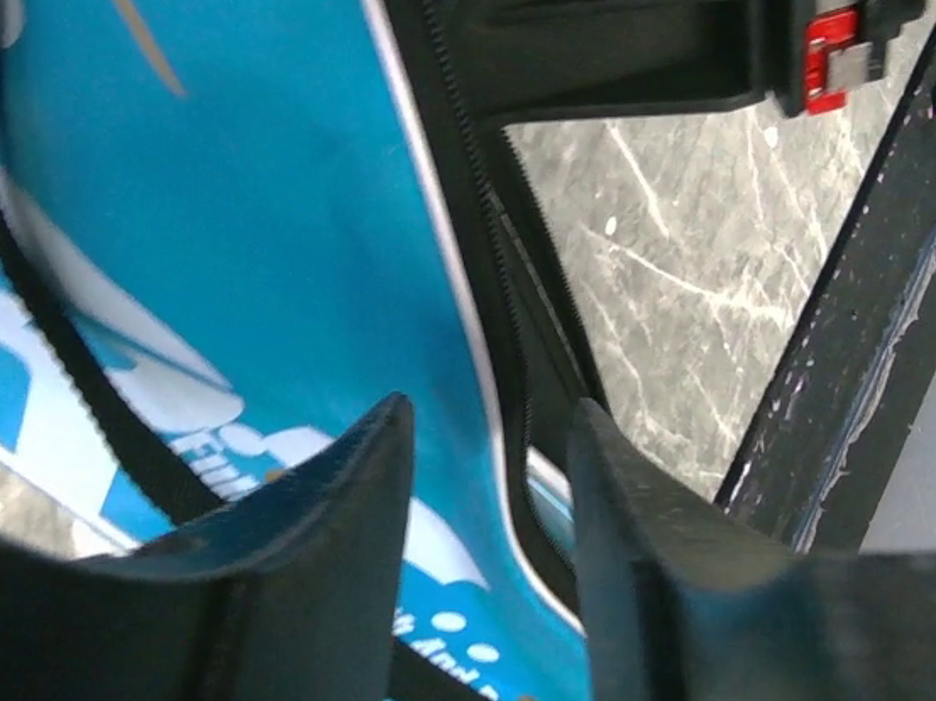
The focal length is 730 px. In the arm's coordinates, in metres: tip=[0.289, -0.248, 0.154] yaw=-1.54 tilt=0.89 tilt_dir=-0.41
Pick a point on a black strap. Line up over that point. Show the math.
Black strap: pixel (148, 476)
Where the gripper would land: (331, 332)
Offset right in the picture ≈ -0.063 m
Offset up in the picture ≈ -0.042 m
Picture right, in the arm's axes = (cos(yaw), sin(yaw)) = (cos(-1.54), sin(-1.54)) = (0.031, -1.000)
Picture up, in the arm's axes = (-sin(yaw), cos(yaw)) = (1.000, 0.031)
Move = offset right × picture right + offset up × picture up = -0.063 × (0.031, -1.000) + (-0.042) × (1.000, 0.031) = (-0.044, 0.062) m
Target = tip + move = (0.289, -0.248) + (-0.044, 0.062) = (0.245, -0.186) m
Distance to move = √((-0.044)² + 0.062²) = 0.076 m
Lined up already (within 0.02 m)? 0.076 ≥ 0.02, so no
